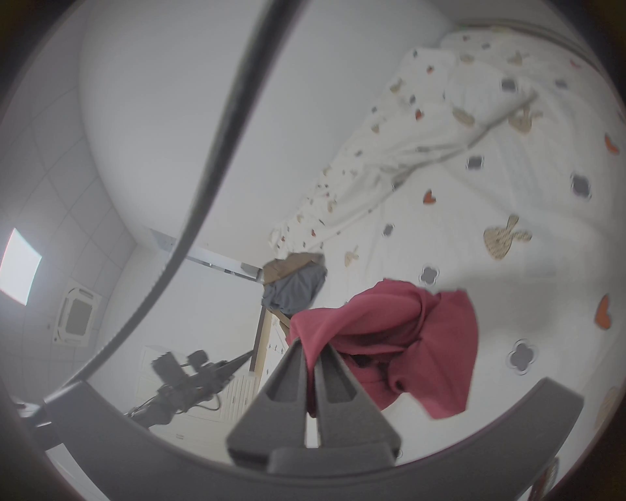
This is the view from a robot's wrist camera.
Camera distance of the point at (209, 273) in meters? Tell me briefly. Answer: The depth of the point at (209, 273) is 3.13 m.
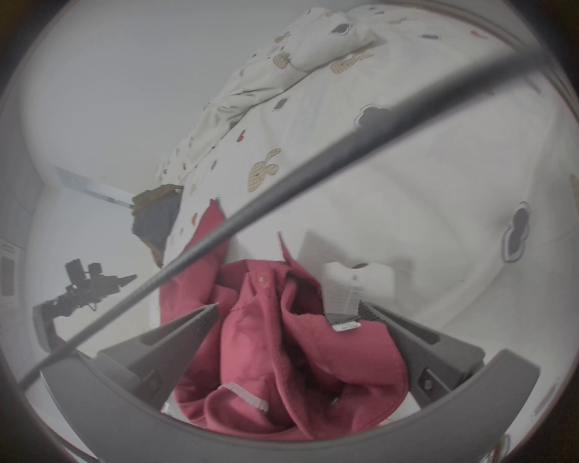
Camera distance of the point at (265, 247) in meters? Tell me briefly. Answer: The depth of the point at (265, 247) is 0.19 m.
